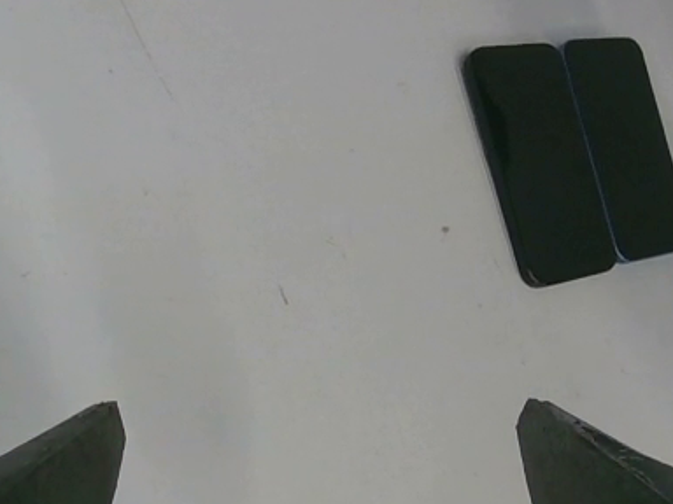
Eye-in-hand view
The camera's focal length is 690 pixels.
Operator: depth of the spot at <151, 392>
Robot: 30.1 centimetres
Operator: Checking: how far is the spot at <267, 364> from my camera right now?
Robot: 32.5 centimetres
Operator: Does the spot at <120, 245> or the spot at <579, 219> sit farther from the camera?
Robot: The spot at <579, 219>
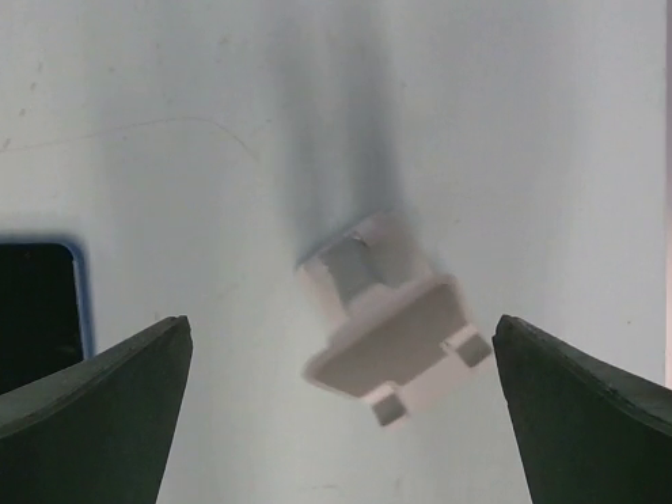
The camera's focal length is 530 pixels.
Operator: depth of the spot at <615, 201>
Robot: 29.9 centimetres
Operator: Checking: how far is the spot at <144, 185> from my camera right now?
Robot: 29.8 centimetres
